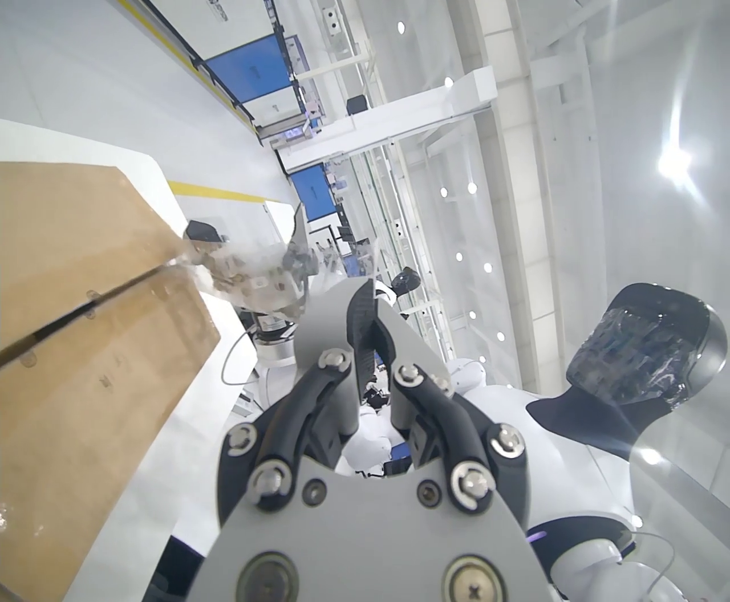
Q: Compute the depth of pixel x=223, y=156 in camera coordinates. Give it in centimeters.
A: Roughly 306.9 centimeters.
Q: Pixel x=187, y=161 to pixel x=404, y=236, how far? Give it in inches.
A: Roughly 289.8 inches.
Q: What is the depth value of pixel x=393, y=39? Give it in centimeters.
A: Roughly 668.3 centimeters.
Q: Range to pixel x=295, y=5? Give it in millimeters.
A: Roughly 5548 millimeters.
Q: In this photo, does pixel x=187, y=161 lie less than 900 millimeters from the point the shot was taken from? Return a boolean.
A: False
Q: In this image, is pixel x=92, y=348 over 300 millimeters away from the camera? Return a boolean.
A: False
